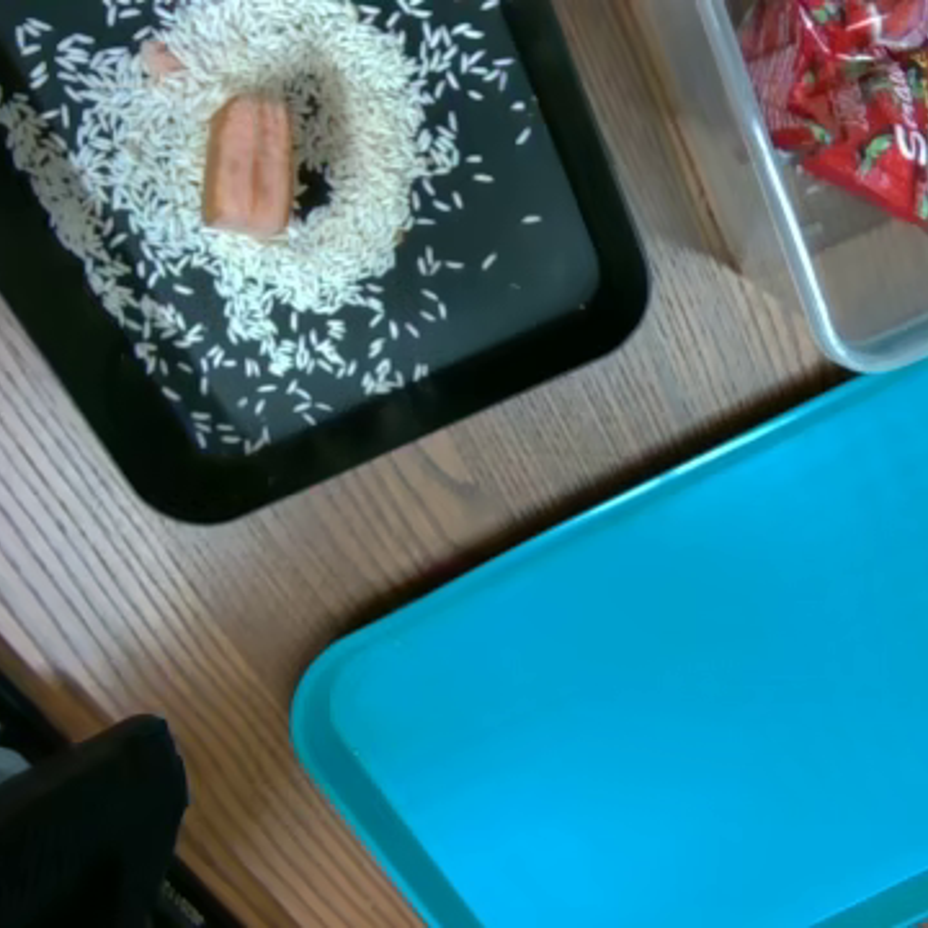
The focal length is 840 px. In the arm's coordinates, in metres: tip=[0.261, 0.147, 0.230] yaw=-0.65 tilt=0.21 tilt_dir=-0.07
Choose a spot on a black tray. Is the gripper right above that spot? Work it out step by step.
Black tray: pixel (516, 344)
Going straight down, the gripper lands at: (472, 347)
Offset right in the image ≈ 0.016 m
Offset up in the image ≈ 0.001 m
Image right, in the arm's axes = (cos(yaw), sin(yaw)) = (cos(-0.65), sin(-0.65)) = (0.796, -0.605)
Image up, in the arm's axes = (-sin(yaw), cos(yaw)) = (0.605, 0.796)
Move = offset right × image right + offset up × image up = 0.016 × (0.796, -0.605) + 0.001 × (0.605, 0.796) = (0.013, -0.009) m
Target = tip + move = (0.261, 0.147) + (0.013, -0.009) = (0.274, 0.138) m
Length of the move = √(0.013² + (-0.009)²) = 0.016 m
Lined up (within 0.02 m)? 0.016 < 0.02, so yes
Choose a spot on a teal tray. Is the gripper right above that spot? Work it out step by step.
Teal tray: pixel (648, 735)
Going straight down, the gripper lands at: (472, 347)
Offset right in the image ≈ 0.074 m
Offset up in the image ≈ -0.185 m
Image right, in the arm's axes = (cos(yaw), sin(yaw)) = (cos(-0.65), sin(-0.65)) = (0.796, -0.605)
Image up, in the arm's axes = (-sin(yaw), cos(yaw)) = (0.605, 0.796)
Move = offset right × image right + offset up × image up = 0.074 × (0.796, -0.605) + (-0.185) × (0.605, 0.796) = (-0.053, -0.192) m
Target = tip + move = (0.261, 0.147) + (-0.053, -0.192) = (0.208, -0.045) m
Length of the move = √((-0.053)² + (-0.192)²) = 0.199 m
Lined up (within 0.02 m)? 0.199 ≥ 0.02, so no
